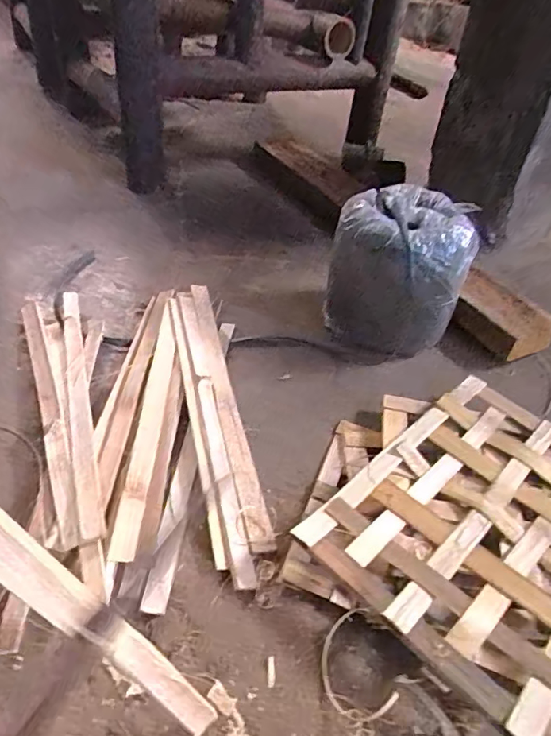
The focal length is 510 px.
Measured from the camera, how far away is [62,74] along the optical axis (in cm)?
137.5

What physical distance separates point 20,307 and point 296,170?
0.657 metres

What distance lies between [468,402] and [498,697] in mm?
328

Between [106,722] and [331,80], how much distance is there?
1.182m

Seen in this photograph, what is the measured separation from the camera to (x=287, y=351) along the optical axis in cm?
71.9

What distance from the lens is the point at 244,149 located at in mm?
1282

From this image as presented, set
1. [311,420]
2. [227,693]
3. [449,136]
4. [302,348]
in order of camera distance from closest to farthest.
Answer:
[227,693] → [311,420] → [302,348] → [449,136]

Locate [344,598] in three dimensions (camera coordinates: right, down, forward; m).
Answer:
(0.062, 0.207, 0.457)

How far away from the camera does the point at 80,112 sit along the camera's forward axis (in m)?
1.397

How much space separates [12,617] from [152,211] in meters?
0.799

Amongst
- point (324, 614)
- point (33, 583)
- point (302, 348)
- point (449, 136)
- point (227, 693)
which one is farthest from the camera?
point (449, 136)

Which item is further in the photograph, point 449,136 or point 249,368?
point 449,136

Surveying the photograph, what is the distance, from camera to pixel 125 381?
24.42 inches

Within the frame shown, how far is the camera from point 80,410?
574 millimetres

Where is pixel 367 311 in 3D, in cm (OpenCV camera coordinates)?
(12.5, -7.6, 69.4)

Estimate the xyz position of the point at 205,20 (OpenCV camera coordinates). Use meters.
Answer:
(-0.162, -0.800, 1.172)

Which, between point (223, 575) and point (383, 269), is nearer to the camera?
point (223, 575)

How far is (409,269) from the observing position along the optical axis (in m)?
0.640

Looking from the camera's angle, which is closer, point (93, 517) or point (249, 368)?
point (93, 517)

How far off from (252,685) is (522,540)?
0.926 ft

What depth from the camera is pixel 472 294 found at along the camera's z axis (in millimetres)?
780

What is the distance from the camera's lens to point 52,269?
844 millimetres

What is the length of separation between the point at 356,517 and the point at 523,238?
813 mm
